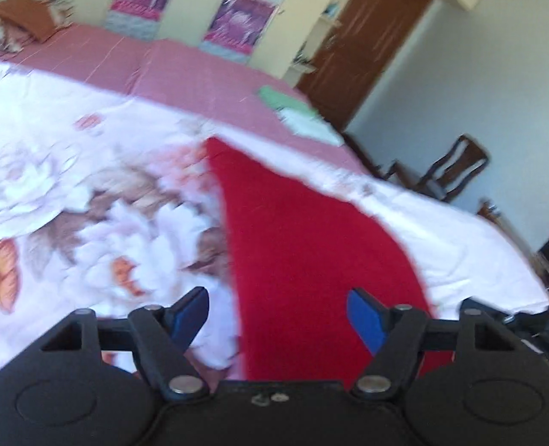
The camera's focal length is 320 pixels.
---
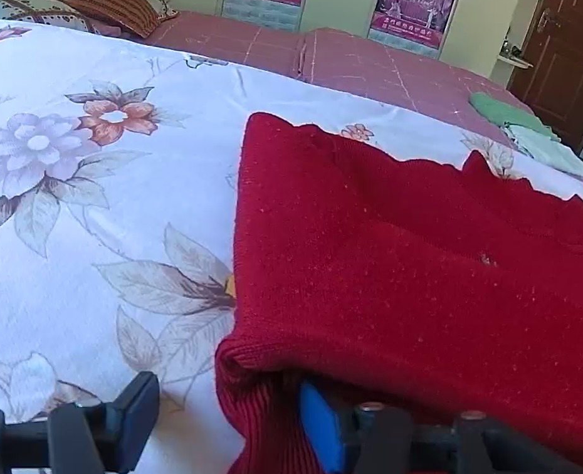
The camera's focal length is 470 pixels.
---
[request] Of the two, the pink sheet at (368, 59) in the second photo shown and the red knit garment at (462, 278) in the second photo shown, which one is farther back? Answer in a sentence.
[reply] The pink sheet is the farther one.
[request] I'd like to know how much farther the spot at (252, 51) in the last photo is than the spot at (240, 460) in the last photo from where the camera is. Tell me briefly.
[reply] Around 1.24 m deeper.
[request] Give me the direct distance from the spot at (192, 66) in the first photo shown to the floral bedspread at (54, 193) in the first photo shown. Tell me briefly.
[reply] Looks like 1.31 m.
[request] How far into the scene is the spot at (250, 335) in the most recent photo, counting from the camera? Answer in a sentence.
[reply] The spot at (250, 335) in the most recent photo sits about 0.12 m away.
